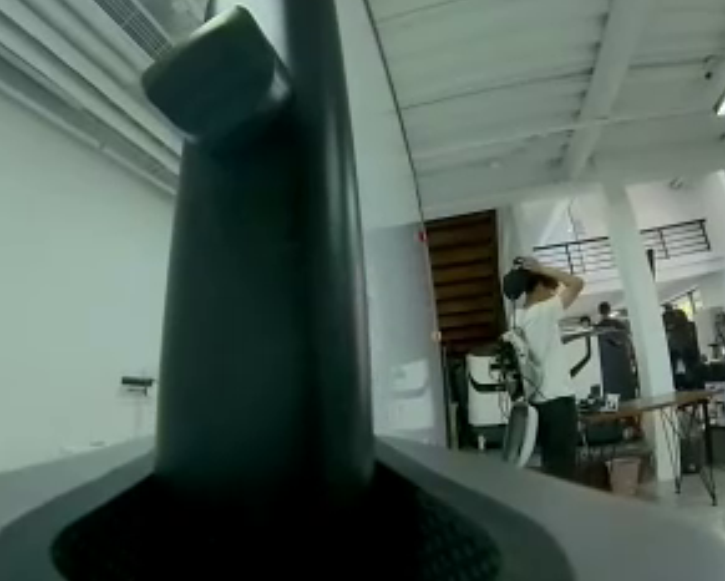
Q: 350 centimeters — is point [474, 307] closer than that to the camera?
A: Nope.
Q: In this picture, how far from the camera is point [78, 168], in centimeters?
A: Roughly 175.8 centimeters.
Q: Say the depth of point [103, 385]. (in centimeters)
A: Roughly 180.9 centimeters.
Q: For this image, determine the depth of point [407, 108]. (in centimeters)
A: Roughly 248.7 centimeters.
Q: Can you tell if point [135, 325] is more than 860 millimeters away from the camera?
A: Yep.
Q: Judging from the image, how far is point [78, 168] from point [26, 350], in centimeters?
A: Roughly 113.5 centimeters.
